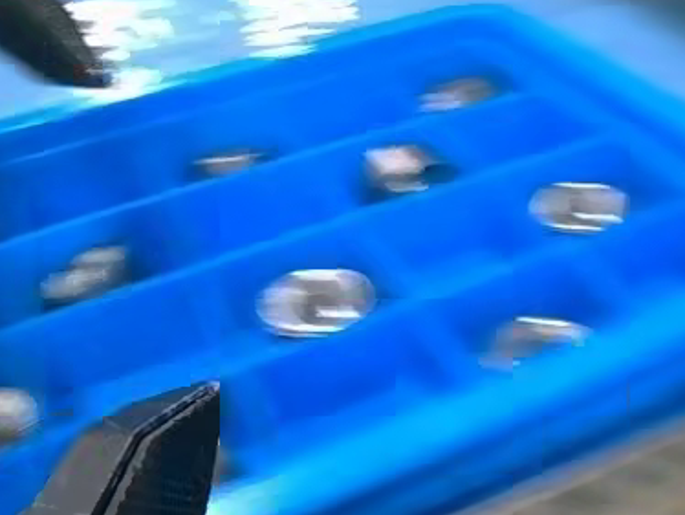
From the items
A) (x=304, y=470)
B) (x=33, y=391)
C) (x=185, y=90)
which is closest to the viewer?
(x=304, y=470)

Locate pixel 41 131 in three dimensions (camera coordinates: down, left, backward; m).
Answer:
(-0.046, 0.112, -0.279)

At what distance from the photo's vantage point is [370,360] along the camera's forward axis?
206 mm

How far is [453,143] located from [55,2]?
149 mm

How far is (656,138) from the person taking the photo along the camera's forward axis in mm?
239

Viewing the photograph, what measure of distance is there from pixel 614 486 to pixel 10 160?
9.38 inches

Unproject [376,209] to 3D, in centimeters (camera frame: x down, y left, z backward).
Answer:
(-1.5, -1.1, -24.1)

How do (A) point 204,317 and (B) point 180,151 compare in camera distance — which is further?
(B) point 180,151

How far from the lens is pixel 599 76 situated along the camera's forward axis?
10.43 inches

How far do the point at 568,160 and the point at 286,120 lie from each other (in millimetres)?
118

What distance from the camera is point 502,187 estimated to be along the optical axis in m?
0.251

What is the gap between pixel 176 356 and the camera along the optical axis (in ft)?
0.760

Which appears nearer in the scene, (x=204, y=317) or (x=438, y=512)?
(x=438, y=512)

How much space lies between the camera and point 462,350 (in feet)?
0.647

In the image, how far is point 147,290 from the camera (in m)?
0.221

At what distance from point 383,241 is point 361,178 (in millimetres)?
38

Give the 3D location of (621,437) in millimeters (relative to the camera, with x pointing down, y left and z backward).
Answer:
(46, -71, -176)

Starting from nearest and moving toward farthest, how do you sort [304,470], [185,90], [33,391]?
1. [304,470]
2. [33,391]
3. [185,90]

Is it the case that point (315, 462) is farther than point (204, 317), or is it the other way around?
point (204, 317)

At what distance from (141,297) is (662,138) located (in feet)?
0.572

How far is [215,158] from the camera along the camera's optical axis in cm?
29.3

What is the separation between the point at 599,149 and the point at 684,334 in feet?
0.362

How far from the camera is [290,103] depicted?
0.307 m
